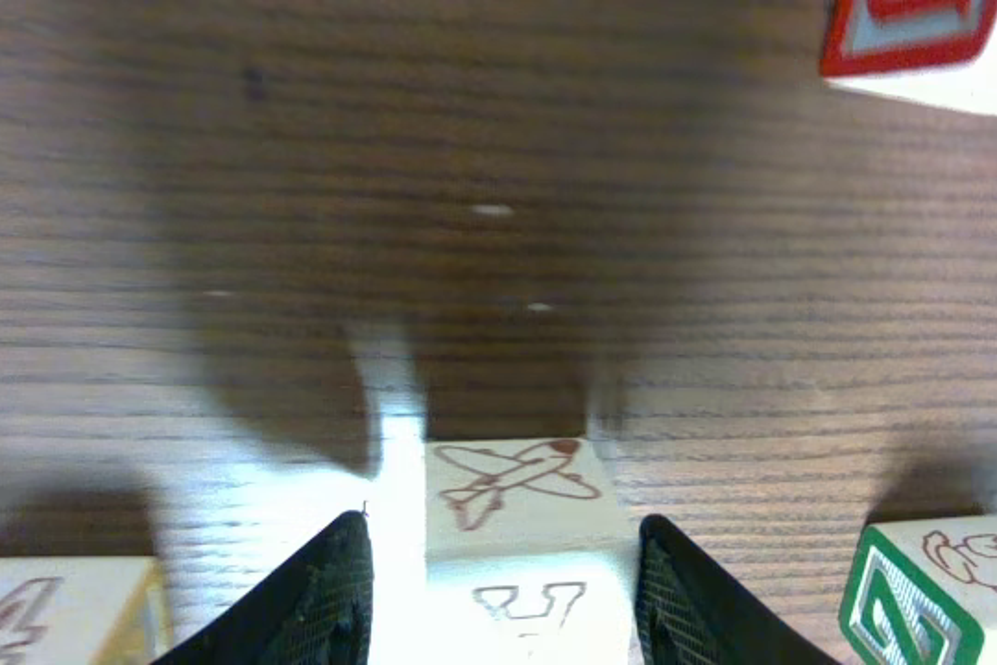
**How far away is the whitish block at (532, 542) from the hand's fingertips?**
The straight-line distance between the gripper tips and the whitish block at (532, 542) is 0.015 m.

**In the tool frame, what is the left/right and up/down move toward the small whitish printed cube at (960, 597)?**
Lining up the fingers on the small whitish printed cube at (960, 597) means moving them 0.082 m to the right and 0.016 m down.

**What's the depth of the small whitish printed cube at (960, 597) in this frame?**
In camera coordinates, the small whitish printed cube at (960, 597) has a depth of 0.105 m.

